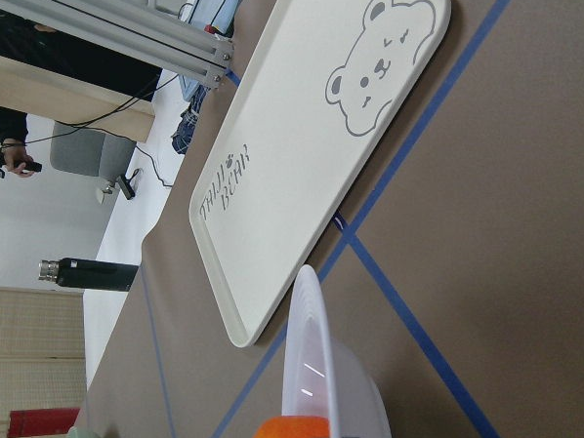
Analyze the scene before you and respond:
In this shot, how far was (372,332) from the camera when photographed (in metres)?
0.33

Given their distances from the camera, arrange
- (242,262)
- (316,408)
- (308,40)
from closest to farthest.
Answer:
(316,408), (308,40), (242,262)

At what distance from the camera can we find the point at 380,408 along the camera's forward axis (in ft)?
0.62

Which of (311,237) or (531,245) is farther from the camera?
(311,237)

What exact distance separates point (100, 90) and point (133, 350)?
80.8 cm

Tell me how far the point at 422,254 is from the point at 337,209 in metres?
0.10

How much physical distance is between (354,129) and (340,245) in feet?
0.33

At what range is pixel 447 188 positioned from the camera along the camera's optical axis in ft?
0.98

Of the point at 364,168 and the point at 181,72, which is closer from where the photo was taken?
the point at 364,168

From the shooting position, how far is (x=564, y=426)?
0.715 feet

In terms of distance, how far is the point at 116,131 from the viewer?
1.29 m

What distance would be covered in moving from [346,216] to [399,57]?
0.13m

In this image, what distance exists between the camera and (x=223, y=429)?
1.599 ft

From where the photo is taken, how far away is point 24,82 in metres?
1.14

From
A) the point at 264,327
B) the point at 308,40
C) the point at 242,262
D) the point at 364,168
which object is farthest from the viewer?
the point at 242,262

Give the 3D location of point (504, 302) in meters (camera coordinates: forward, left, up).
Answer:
(0.254, -0.120, -0.048)

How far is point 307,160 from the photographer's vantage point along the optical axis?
1.425 ft

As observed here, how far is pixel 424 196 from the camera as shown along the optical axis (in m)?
0.31

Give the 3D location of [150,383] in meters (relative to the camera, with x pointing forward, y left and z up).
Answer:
(0.684, 0.213, -0.249)

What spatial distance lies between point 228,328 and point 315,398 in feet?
0.73

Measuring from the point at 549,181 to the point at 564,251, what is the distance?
0.128 feet

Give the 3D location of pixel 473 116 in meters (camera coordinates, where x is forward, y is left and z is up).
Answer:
(0.292, -0.117, 0.067)

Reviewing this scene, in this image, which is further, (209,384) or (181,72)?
(181,72)
